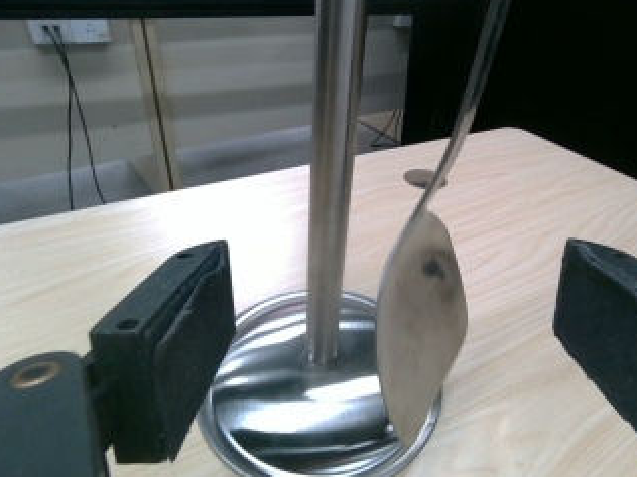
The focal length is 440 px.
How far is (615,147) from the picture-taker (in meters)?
1.089

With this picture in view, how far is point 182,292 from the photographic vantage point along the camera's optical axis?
7.9 centimetres

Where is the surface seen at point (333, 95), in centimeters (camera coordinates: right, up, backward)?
(0.6, 5.3, -16.3)

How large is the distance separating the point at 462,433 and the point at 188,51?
1297 mm

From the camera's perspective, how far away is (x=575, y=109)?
115.4cm

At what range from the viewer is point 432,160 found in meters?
0.525

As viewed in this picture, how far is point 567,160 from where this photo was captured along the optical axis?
543 mm

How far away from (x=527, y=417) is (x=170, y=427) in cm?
24.1

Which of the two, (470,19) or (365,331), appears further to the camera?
(470,19)

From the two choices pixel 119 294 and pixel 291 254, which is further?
pixel 291 254

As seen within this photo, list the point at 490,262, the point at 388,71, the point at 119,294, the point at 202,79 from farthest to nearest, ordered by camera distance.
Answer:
the point at 388,71
the point at 202,79
the point at 490,262
the point at 119,294

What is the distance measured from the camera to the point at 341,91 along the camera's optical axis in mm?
162

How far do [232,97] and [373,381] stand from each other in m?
1.301

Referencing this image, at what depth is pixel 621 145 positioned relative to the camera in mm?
1075

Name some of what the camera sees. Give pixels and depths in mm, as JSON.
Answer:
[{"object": "steel stand", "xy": [333, 178], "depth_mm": 183}]

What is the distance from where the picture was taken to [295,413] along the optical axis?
24.5 centimetres

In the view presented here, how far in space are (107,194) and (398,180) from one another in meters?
1.384

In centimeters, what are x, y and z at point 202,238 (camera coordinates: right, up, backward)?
(-9.8, 0.0, -38.1)
